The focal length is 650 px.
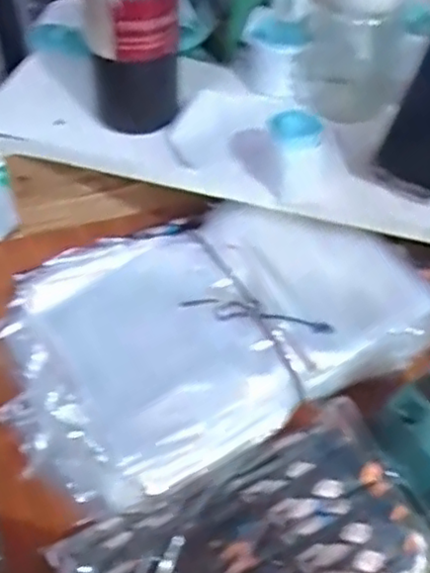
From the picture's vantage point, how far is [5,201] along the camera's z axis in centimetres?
103.8

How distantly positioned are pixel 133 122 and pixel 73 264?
5.86 inches

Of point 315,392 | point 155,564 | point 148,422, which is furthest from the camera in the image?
point 315,392

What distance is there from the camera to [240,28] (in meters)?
0.726

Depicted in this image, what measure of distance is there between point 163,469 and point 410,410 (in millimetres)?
194

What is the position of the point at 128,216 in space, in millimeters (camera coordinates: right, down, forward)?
(-96, -76, 727)

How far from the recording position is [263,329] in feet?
1.785

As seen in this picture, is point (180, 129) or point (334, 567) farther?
point (180, 129)

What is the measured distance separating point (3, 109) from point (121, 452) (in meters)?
0.380

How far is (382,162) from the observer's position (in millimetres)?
569

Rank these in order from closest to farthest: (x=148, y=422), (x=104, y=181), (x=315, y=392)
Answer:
(x=148, y=422)
(x=315, y=392)
(x=104, y=181)

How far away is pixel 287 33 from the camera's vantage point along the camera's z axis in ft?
2.199

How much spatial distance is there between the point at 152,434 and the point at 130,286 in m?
0.128

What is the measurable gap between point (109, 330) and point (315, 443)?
0.189m

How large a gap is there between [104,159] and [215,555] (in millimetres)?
365

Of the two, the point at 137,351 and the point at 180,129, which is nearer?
the point at 137,351

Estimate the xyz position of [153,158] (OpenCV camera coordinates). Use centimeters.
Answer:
(-5.6, -11.6, 60.7)

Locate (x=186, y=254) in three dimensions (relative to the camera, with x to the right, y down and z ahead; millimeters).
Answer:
(-26, -28, 594)

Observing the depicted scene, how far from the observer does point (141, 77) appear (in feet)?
1.930

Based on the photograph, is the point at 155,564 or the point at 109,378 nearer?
the point at 155,564

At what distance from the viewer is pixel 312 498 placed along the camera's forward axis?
1.550 ft

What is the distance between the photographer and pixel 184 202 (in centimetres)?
72.4

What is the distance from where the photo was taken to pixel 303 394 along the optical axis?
537mm
